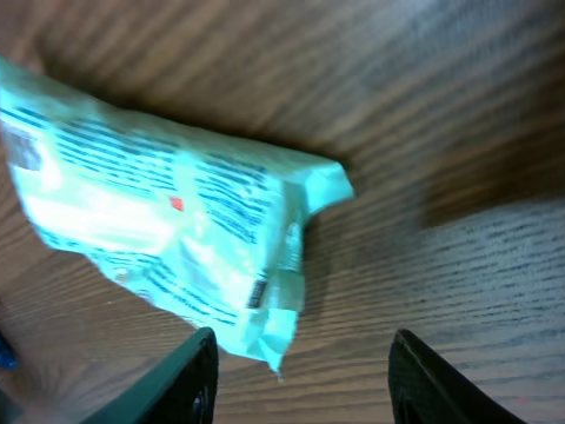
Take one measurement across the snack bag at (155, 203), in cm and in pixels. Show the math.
Real size ≈ 10.3 cm
Opposite edges: (2, 140), (300, 264)
Size in pixels = √((300 - 2)² + (264 - 140)²) = 323 px
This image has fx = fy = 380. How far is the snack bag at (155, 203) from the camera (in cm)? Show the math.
Depth = focal length · real size / size in pixels = 380 · 10.3 / 323 = 12.1 cm
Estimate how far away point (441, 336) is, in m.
0.129
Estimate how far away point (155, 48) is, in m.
0.119
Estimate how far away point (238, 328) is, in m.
0.119
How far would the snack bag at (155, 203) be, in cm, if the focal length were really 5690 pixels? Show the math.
Depth = focal length · real size / size in pixels = 5690 · 10.3 / 323 = 181.4 cm
